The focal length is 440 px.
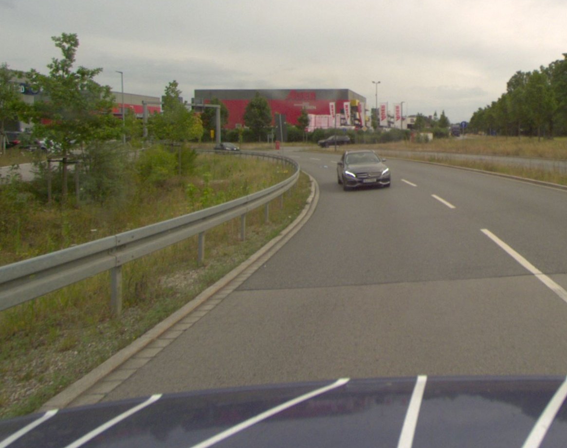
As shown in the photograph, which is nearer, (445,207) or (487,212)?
(487,212)

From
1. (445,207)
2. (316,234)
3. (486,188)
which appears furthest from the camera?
(486,188)

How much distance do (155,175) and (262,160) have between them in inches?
440

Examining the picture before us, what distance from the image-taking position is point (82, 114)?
17.5 metres

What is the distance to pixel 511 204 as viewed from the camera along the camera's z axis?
33.9 ft

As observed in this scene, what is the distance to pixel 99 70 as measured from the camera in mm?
17599

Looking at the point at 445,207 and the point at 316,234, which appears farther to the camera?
the point at 445,207

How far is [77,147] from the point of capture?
19.3m

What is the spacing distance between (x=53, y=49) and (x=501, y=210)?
15.5 meters

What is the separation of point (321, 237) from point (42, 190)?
42.4ft

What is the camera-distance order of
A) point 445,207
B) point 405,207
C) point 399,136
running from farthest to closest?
point 399,136 → point 405,207 → point 445,207

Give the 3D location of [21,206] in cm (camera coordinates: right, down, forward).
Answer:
(-691, -69, 1565)

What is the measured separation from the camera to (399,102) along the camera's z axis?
242 feet

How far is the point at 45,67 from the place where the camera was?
17.4 m

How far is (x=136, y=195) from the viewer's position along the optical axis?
72.2 ft

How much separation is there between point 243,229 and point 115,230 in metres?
9.35

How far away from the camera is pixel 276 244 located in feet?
29.7

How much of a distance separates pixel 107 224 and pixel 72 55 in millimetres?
5824

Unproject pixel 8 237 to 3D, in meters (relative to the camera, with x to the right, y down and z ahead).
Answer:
(-7.24, 0.18, 15.86)

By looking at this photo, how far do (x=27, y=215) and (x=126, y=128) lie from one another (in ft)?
13.8

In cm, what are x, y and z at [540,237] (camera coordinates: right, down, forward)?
(444, 32, 691)

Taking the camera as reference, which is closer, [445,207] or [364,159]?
[445,207]

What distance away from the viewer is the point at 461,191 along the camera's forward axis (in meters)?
13.7
